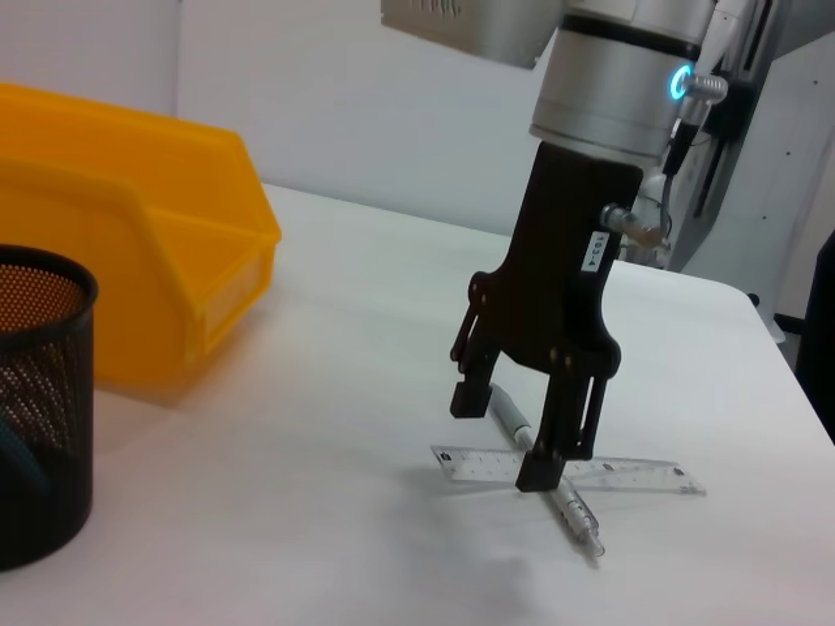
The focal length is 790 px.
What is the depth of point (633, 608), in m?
0.347
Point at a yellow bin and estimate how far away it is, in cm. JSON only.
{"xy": [170, 168], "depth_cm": 50.8}
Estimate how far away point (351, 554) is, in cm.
34.7
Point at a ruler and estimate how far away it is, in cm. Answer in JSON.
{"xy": [462, 463], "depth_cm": 42.0}
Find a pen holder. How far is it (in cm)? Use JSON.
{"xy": [47, 292], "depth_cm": 33.2}
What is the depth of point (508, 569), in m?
0.356
